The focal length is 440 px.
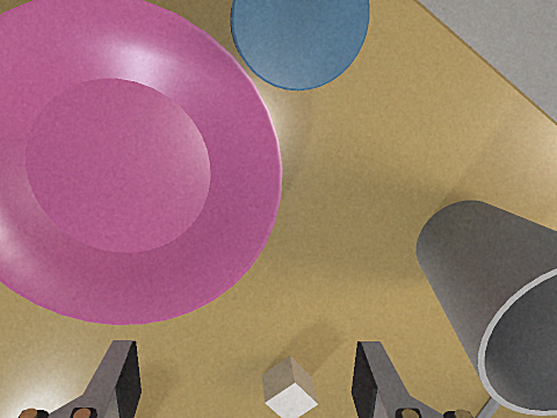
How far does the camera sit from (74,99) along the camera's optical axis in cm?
22.9

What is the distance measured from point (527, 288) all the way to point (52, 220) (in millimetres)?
248

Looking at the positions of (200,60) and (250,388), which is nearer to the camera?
(200,60)

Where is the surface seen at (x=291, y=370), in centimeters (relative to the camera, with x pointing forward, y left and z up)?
(30.2, -0.9, -11.2)

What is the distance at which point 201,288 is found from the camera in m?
0.264

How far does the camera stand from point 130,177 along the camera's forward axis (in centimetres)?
24.9

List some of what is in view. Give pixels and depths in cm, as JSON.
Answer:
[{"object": "cylinder", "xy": [298, 38], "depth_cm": 19.6}, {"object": "plate", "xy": [105, 159], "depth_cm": 24.3}, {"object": "cup", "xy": [545, 326], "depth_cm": 25.5}, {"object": "block", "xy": [288, 389], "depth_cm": 29.3}]

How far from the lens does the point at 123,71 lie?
225 millimetres

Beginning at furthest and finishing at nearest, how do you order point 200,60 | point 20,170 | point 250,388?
point 250,388 > point 20,170 > point 200,60

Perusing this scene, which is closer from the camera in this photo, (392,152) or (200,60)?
(200,60)

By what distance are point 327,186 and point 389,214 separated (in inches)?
1.78

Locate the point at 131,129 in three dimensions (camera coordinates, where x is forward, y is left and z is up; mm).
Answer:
(239, 82, 44)

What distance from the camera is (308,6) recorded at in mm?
191

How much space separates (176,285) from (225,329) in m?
0.057

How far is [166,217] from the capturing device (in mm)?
261

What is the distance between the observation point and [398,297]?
30.7cm

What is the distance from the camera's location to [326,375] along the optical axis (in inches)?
12.86

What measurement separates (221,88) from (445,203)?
15.8 cm
